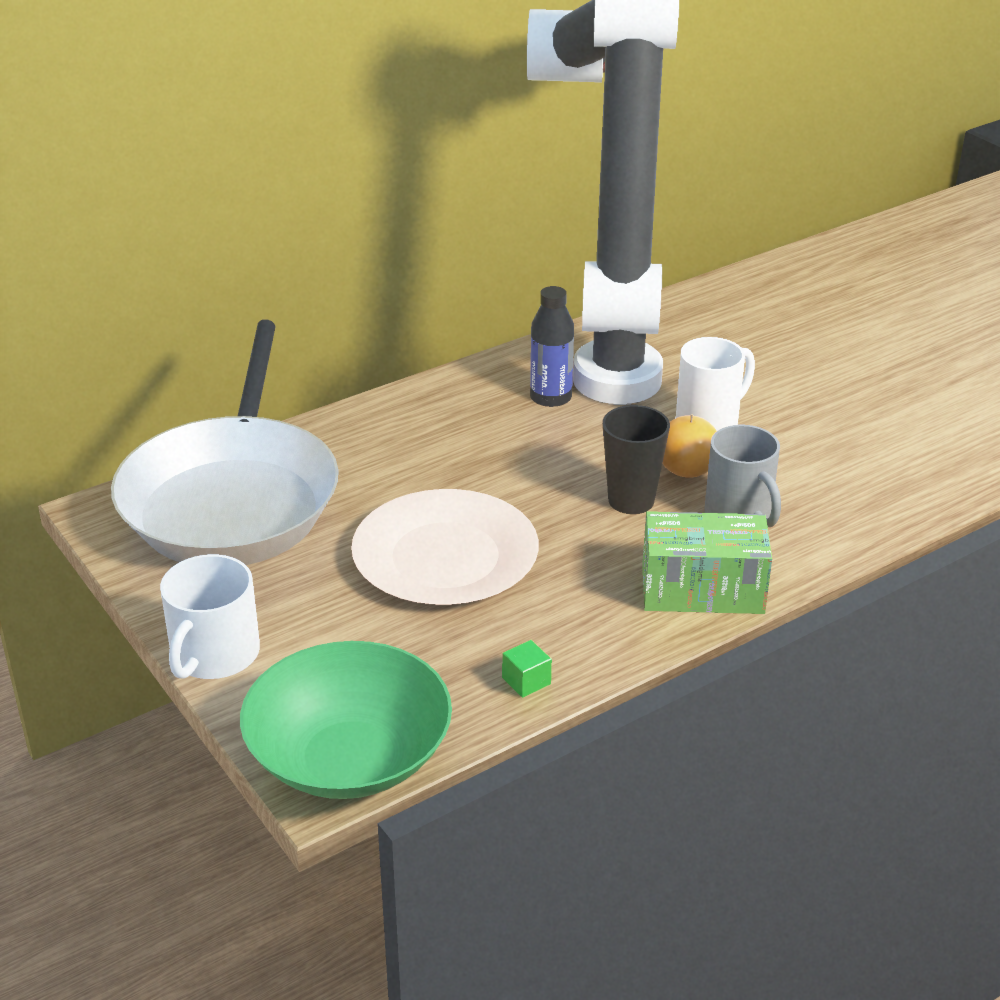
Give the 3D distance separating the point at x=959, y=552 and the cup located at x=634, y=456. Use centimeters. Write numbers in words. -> Forty-one centimetres
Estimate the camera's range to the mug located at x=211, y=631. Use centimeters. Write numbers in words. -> One hundred fifty-one centimetres
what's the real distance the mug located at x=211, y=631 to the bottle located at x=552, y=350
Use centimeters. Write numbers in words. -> Fifty-eight centimetres
